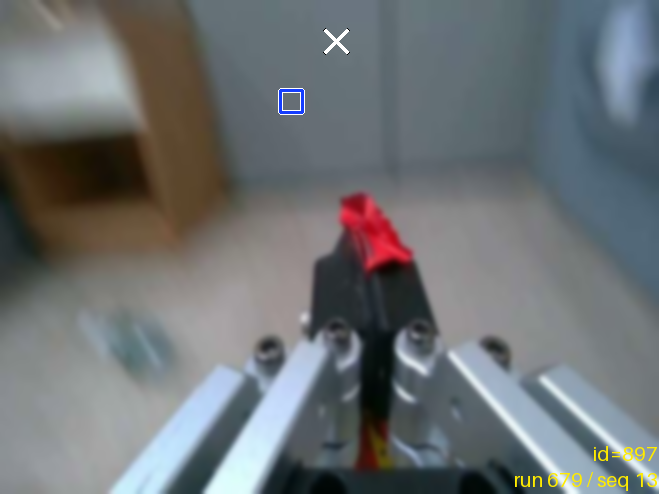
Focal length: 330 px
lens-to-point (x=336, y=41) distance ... 0.900 meters
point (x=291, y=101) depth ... 0.975 meters
